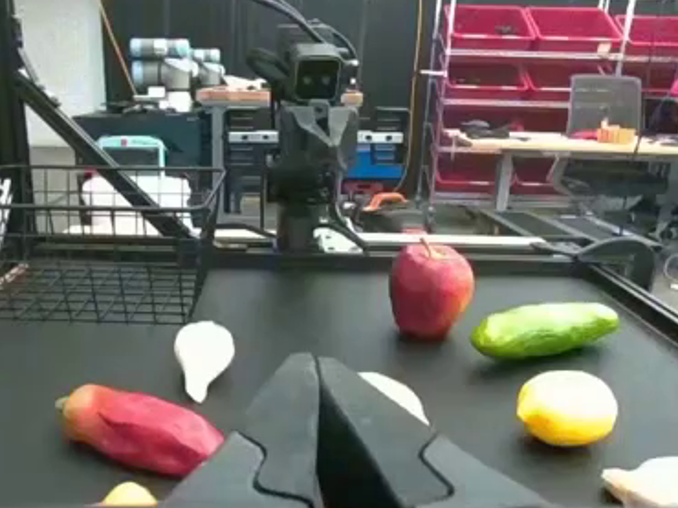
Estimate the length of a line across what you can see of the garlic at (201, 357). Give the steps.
Actual span ≈ 4.6 cm
Edges: (177, 340), (221, 372)
Span in pixels = √((221 - 177)² + (372 - 340)²) = 54 px
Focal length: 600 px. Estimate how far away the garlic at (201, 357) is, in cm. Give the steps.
Distance from the camera = focal length · actual span / span in pixels = 600 · 4.6 / 54 = 51.1 cm
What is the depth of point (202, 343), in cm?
48.4
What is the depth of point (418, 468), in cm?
6.7
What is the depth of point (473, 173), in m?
3.81
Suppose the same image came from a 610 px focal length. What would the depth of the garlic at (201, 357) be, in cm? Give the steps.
Distance from the camera = focal length · actual span / span in pixels = 610 · 4.6 / 54 = 52.0 cm
